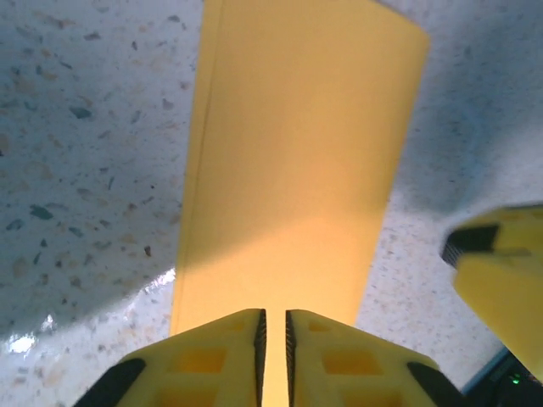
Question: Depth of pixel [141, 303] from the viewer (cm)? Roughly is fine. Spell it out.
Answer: ten centimetres

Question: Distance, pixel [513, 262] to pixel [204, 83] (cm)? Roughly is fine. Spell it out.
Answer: twelve centimetres

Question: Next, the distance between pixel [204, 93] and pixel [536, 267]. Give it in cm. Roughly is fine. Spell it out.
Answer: twelve centimetres

